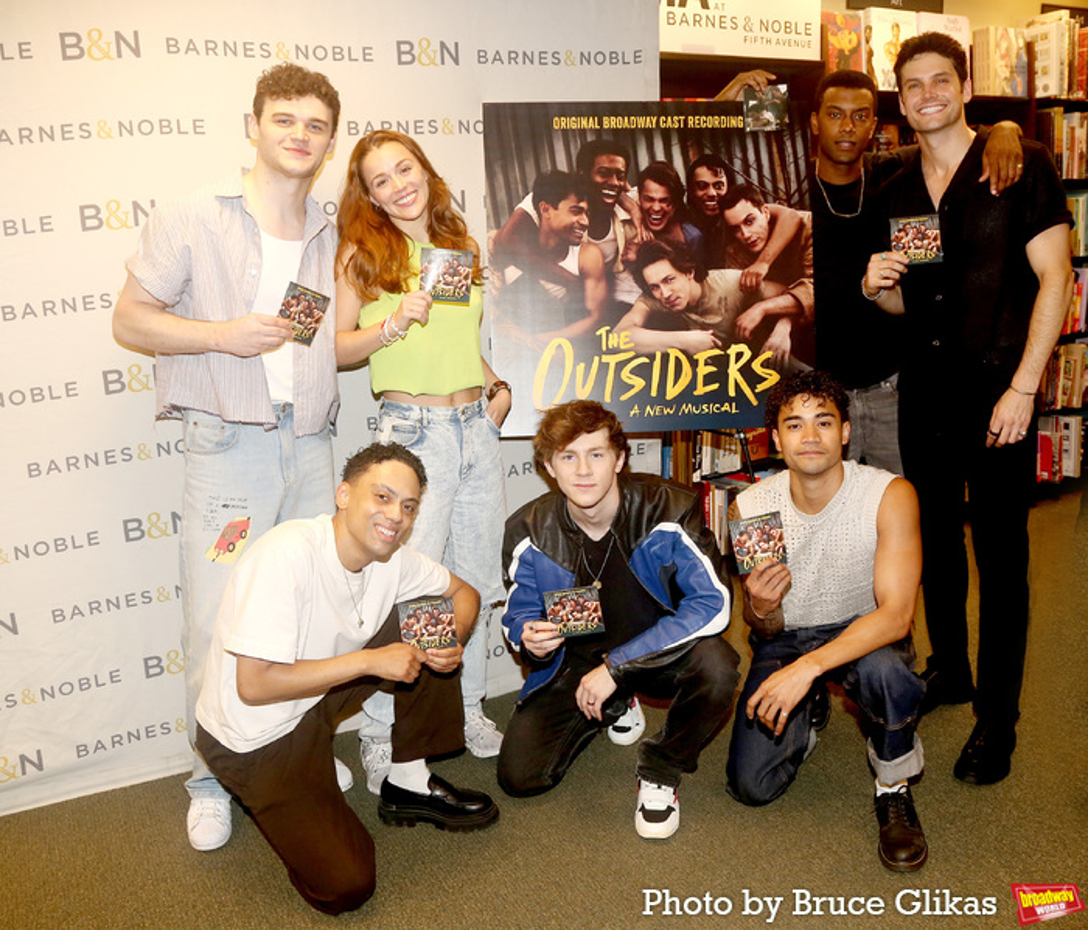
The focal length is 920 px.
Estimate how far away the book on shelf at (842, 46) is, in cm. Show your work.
Edge pixels: (824, 11), (826, 74)
True size ≈ 31.4 cm
Size in the image = √((826 − 824)² + (74 − 11)²) = 63 px
Depth = focal length × true size / size in the image = 920 × 31.4 / 63 = 458.5 cm
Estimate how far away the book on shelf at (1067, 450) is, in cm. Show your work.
Edge pixels: (1069, 415), (1069, 477)
True size ≈ 39.5 cm
Size in the image = 477 − 415 = 62 px
Depth = focal length × true size / size in the image = 920 × 39.5 / 62 = 586.1 cm
